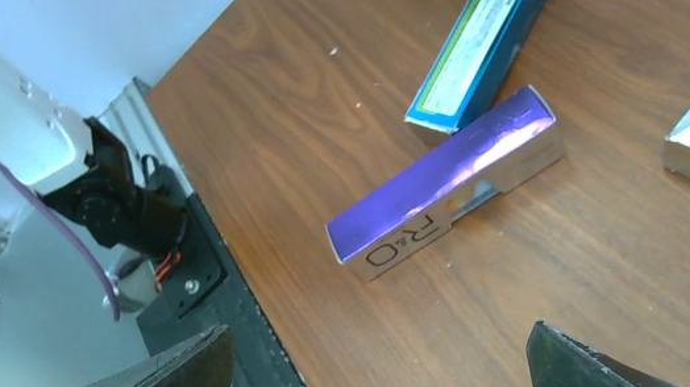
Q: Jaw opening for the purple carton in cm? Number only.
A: 5.5
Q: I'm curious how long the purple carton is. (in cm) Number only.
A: 18.6
